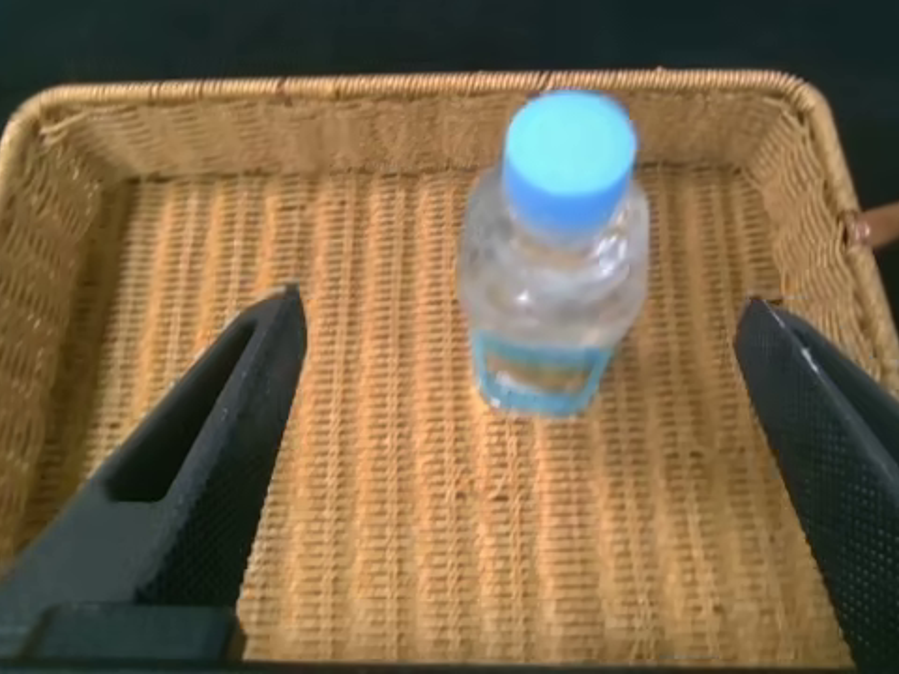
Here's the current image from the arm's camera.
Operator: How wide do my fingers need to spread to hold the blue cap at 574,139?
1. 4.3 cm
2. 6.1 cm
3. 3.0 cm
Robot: 3. 3.0 cm
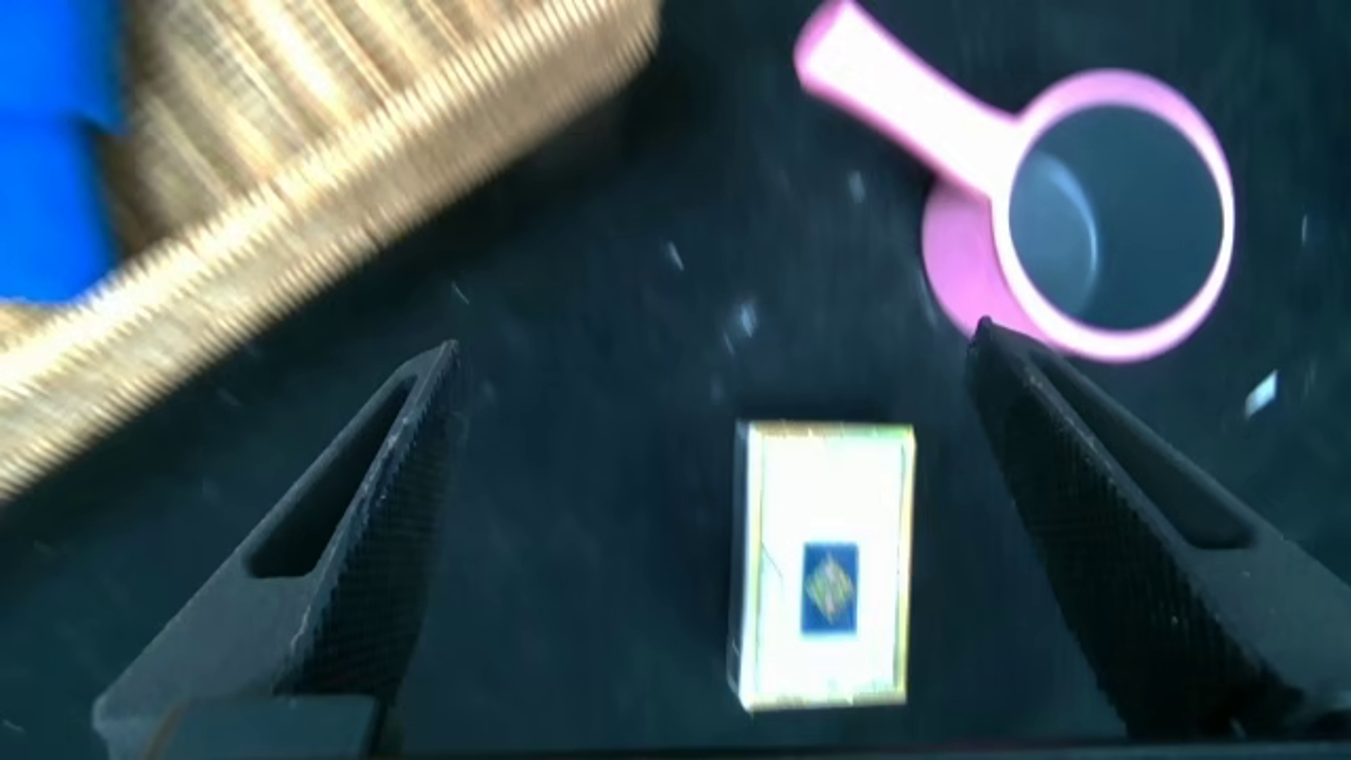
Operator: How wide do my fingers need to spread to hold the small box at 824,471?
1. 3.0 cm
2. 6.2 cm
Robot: 2. 6.2 cm
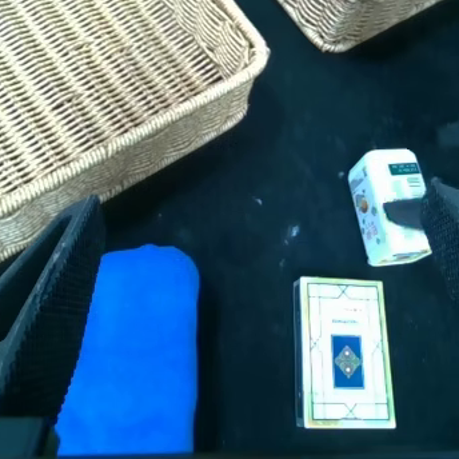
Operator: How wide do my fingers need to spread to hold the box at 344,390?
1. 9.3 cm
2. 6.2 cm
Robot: 2. 6.2 cm
